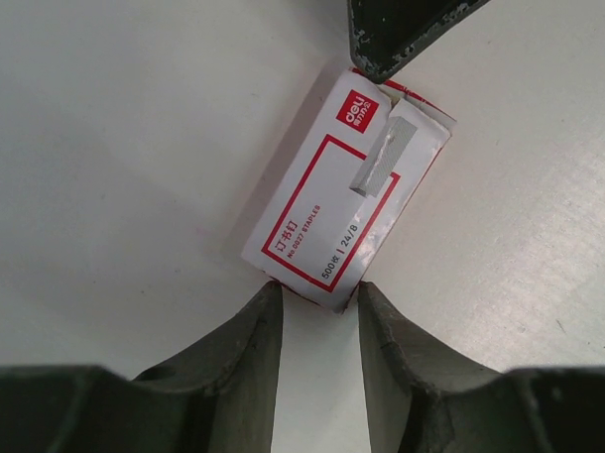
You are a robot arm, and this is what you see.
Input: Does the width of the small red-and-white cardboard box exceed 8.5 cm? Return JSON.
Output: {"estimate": false}
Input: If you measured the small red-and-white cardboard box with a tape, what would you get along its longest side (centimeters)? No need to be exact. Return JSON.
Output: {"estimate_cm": 7}
